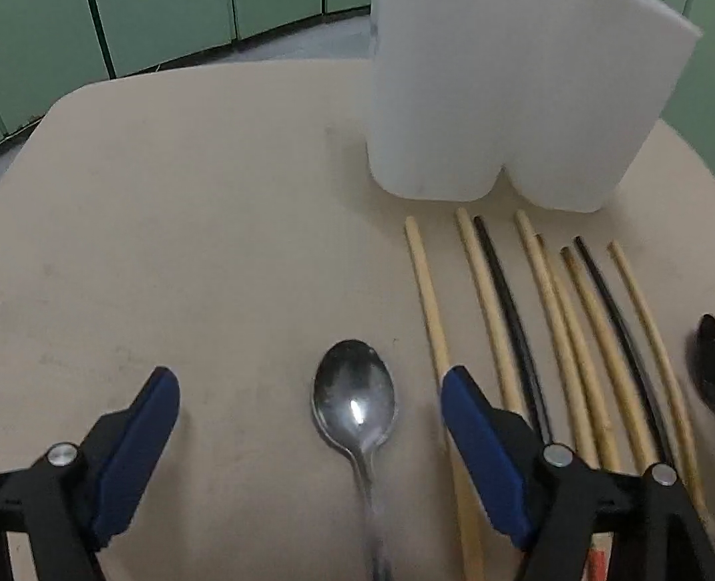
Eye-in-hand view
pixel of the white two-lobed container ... (516, 73)
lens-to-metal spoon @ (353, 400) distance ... 13 cm
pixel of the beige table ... (174, 246)
